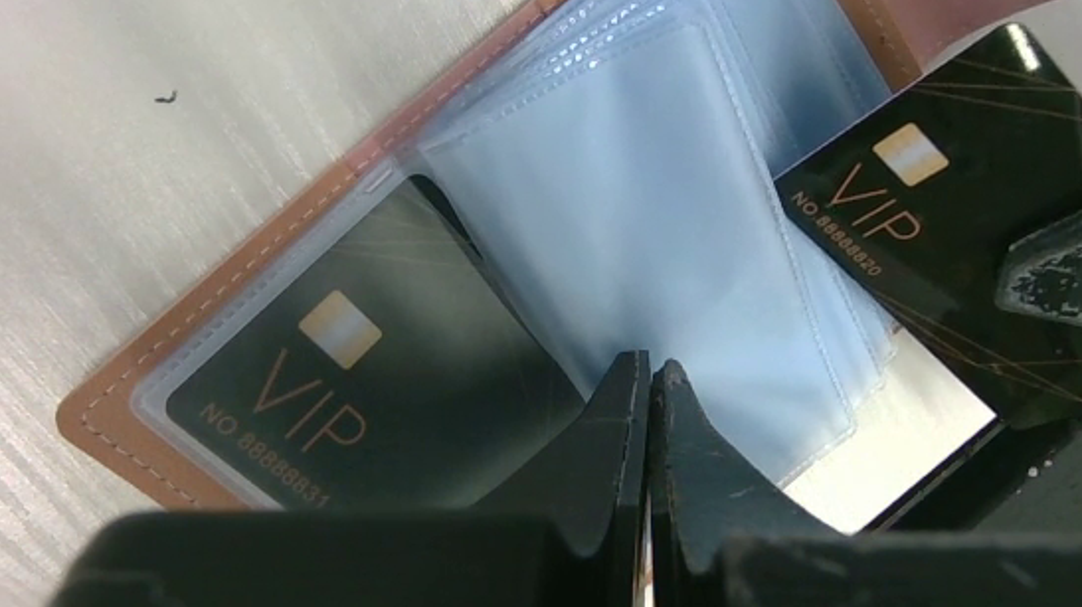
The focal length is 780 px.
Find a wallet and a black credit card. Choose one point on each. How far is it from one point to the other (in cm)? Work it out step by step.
Wallet: at (566, 208), depth ≈ 13.7 cm
Black credit card: at (386, 386), depth ≈ 12.9 cm
Offset in the image plane ≈ 4.2 cm
Depth offset = 13.7 - 12.9 = 0.8 cm
Distance = sqrt(offset in the image plane^2 + depth offset^2) = sqrt(4.2^2 + 0.8^2) = 4.3 cm
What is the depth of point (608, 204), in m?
0.140
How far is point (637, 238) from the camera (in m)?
0.144
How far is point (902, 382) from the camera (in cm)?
18.6
